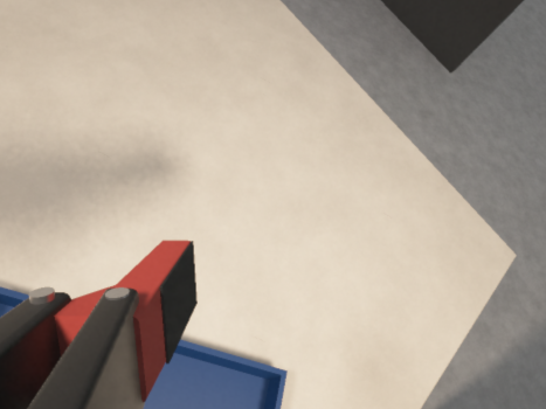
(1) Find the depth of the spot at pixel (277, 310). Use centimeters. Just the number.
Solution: 45.8
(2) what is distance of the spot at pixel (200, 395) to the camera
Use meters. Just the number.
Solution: 0.392
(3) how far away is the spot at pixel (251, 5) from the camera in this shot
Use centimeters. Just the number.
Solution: 66.8
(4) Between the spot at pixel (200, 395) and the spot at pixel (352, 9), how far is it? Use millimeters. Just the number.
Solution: 2103
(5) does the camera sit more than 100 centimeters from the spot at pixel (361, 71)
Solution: Yes
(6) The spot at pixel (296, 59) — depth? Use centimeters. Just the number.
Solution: 65.0
